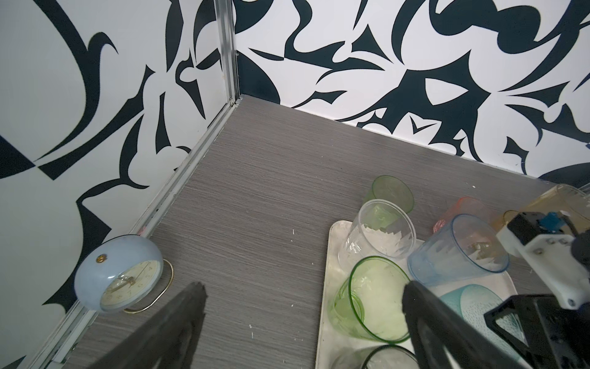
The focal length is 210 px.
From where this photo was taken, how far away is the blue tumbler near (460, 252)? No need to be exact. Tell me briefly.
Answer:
Measured from the camera, the blue tumbler near (460, 252) is 28 centimetres away.
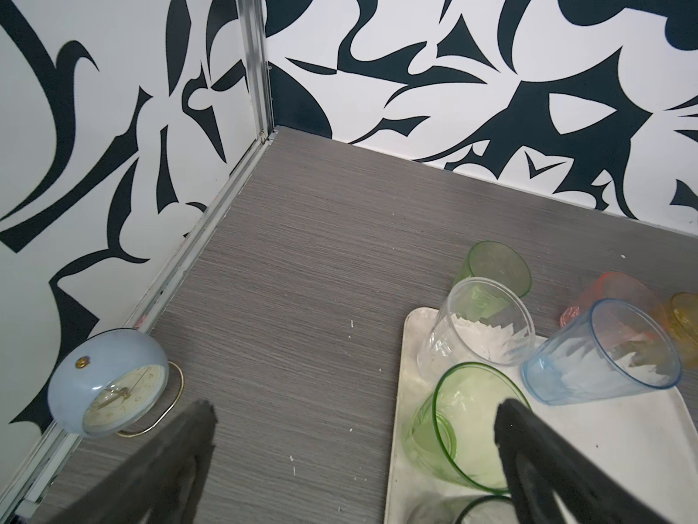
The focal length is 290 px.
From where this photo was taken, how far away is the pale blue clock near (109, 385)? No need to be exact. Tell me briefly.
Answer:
Measured from the camera, the pale blue clock near (109, 385) is 26 centimetres away.
